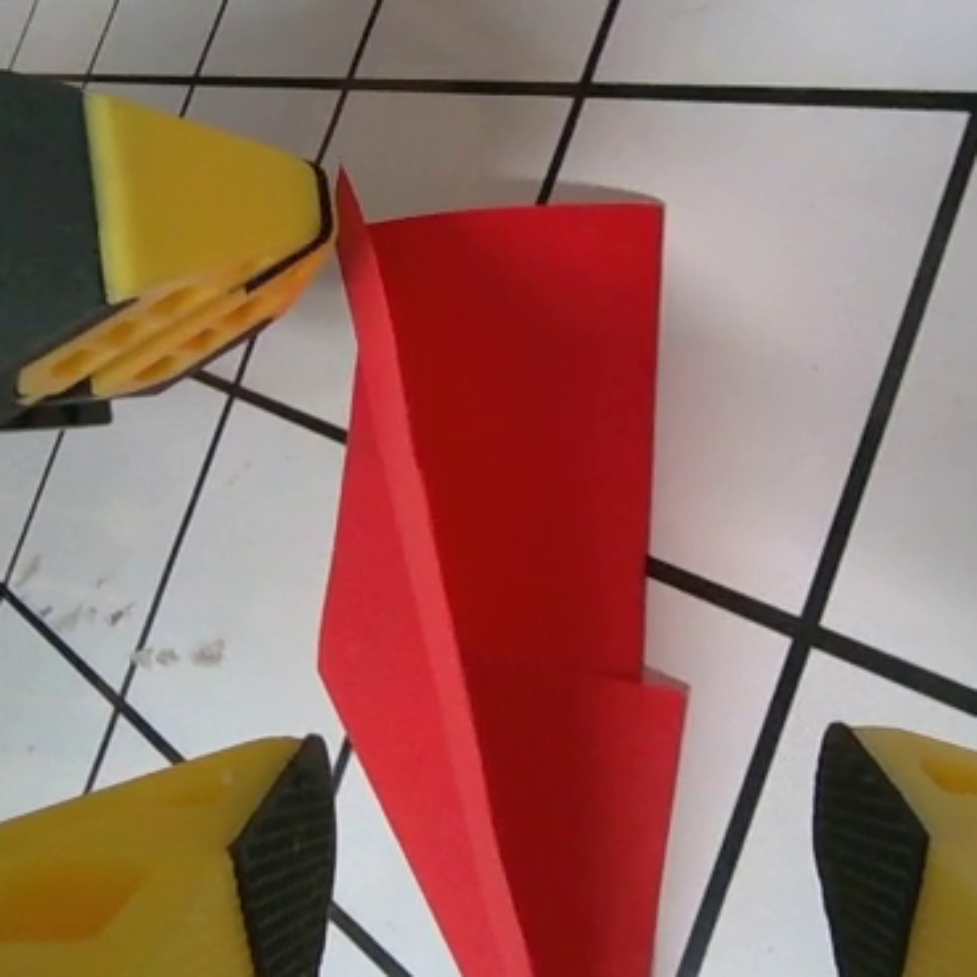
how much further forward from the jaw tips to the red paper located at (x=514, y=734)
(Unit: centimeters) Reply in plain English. For the fingertips to be even with the red paper located at (x=514, y=734), the arm must advance 9 cm.
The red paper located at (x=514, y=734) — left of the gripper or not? Yes
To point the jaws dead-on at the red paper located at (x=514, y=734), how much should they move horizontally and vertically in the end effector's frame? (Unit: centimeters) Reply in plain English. To line the gripper up with the red paper located at (x=514, y=734) in its own frame, it should move 1 cm left and 8 cm down.
